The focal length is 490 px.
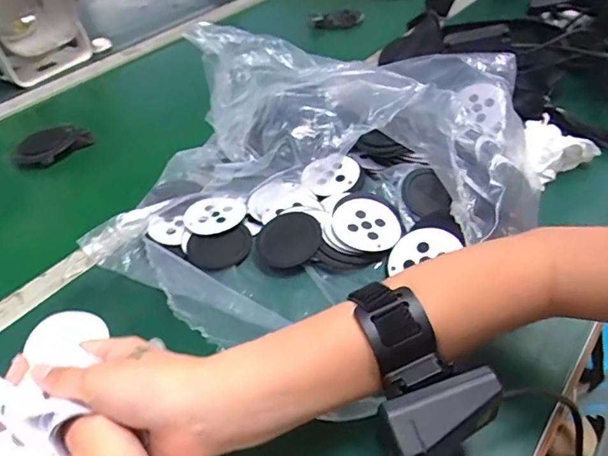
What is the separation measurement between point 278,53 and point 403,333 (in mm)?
363

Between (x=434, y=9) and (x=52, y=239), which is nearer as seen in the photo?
(x=434, y=9)

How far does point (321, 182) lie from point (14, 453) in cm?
35.7

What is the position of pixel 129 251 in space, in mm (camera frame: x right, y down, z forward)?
(-167, 22, 472)

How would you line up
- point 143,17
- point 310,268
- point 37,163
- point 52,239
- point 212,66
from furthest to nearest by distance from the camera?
point 143,17 > point 52,239 > point 37,163 > point 212,66 > point 310,268

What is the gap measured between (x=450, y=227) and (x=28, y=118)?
77.4 centimetres

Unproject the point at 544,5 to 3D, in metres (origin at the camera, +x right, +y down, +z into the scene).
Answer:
(0.395, -0.366, 0.810)

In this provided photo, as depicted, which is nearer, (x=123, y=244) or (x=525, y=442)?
(x=525, y=442)

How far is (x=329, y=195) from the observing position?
1.683 feet

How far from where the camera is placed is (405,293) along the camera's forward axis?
0.919 ft

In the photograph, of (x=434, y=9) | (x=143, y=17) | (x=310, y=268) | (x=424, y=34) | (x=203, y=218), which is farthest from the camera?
(x=143, y=17)

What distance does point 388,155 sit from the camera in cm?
52.9

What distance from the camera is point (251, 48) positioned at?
0.527m

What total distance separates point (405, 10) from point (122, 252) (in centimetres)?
94.8

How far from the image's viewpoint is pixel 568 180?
0.503 metres

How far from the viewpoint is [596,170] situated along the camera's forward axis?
504 millimetres

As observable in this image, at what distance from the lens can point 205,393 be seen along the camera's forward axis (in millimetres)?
262

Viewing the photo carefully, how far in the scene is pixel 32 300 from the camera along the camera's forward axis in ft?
1.497

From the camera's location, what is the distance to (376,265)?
440mm

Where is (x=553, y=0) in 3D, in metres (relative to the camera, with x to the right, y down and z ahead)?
(0.396, -0.362, 0.784)

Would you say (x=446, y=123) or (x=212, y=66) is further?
(x=212, y=66)

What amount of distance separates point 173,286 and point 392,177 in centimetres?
24.3

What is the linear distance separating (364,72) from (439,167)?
0.120 m
